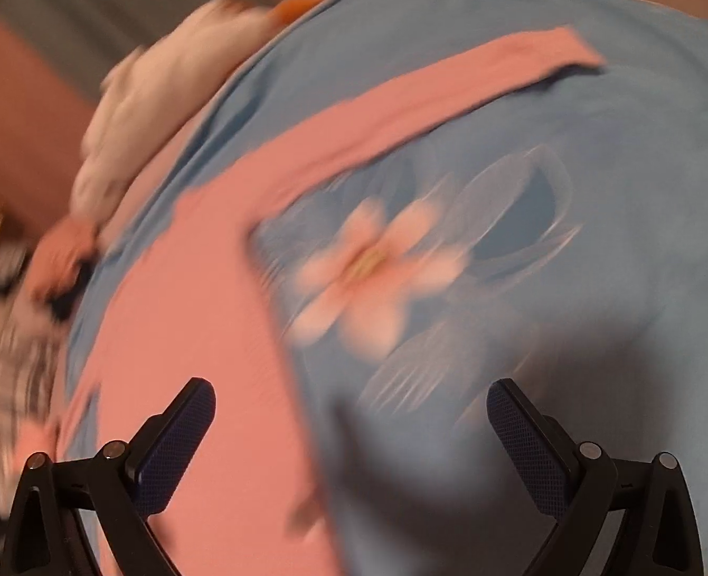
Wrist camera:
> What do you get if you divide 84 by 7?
Dividing 84 by 7 gives 12.
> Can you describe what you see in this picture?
Between my open black gripper jaws and beyond, I see a pink long-sleeved garment spread out on a blue cloth with a flower design, with some blurry items of fabric off to the left.
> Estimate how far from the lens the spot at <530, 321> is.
0.116 metres
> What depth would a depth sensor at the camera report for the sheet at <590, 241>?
0.113 metres
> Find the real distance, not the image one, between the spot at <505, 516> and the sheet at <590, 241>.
0.116 metres
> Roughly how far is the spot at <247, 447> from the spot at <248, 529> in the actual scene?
0.048 metres
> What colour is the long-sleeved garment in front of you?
The long-sleeved garment is pink.
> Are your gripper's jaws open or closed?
My gripper's jaws are open.
